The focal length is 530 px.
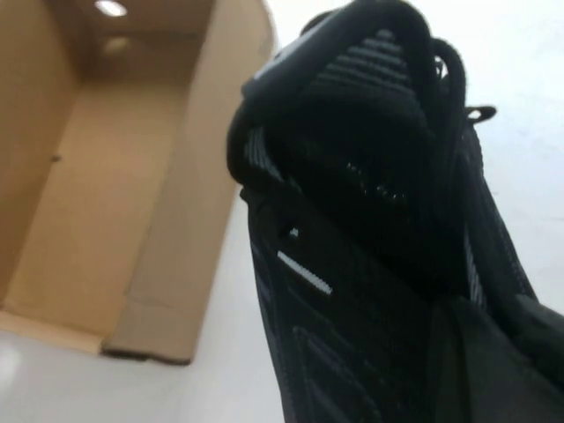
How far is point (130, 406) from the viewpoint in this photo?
0.448m

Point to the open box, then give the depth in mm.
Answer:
(176,220), 385 mm

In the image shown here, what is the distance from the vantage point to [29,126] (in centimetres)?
52.5

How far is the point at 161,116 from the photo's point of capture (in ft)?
1.745

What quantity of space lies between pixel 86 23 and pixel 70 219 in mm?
212

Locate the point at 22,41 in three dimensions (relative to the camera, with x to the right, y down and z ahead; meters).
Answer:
(-0.240, -0.170, 0.505)

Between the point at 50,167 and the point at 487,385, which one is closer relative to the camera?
the point at 487,385

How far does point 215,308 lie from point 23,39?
312 millimetres

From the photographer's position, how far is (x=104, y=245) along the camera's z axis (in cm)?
50.4

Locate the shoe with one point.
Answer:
(369,176)

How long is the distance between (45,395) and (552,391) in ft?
1.583

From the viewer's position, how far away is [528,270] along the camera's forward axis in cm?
39.4

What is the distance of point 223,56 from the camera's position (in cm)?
41.7

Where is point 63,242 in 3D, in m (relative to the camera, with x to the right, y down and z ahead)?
(-0.207, 0.019, 0.518)

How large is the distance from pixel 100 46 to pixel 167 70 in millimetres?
94

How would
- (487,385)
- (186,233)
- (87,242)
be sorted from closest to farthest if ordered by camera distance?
1. (487,385)
2. (186,233)
3. (87,242)

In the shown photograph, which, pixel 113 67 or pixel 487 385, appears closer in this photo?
pixel 487 385

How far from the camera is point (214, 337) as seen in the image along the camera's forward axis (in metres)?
0.446

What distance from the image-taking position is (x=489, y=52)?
1.499 feet
